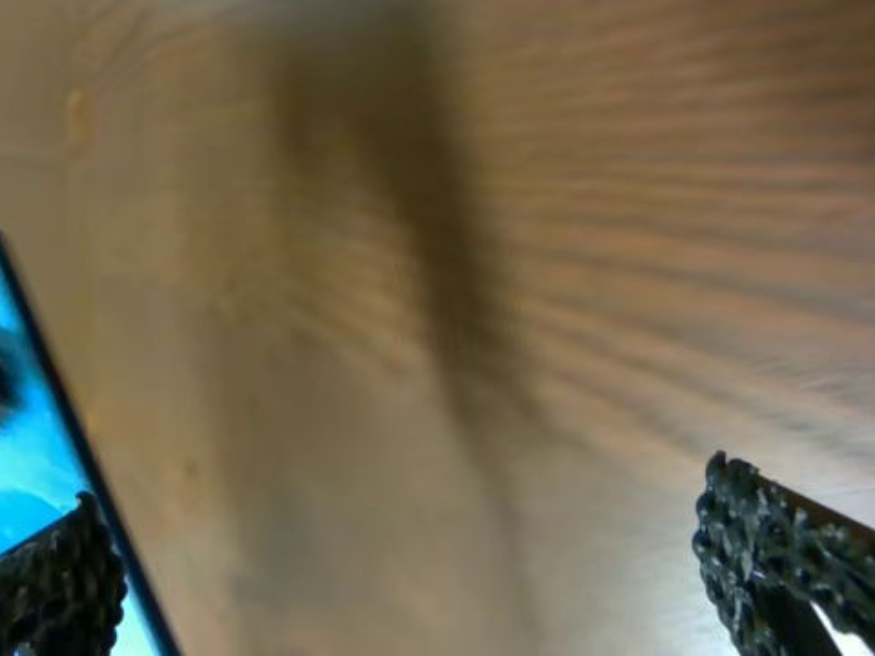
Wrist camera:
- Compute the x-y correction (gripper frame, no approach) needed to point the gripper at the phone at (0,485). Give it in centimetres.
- Move 11.1 centimetres to the left and 4.0 centimetres down.
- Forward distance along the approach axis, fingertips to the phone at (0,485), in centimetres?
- 6.1 centimetres or so.
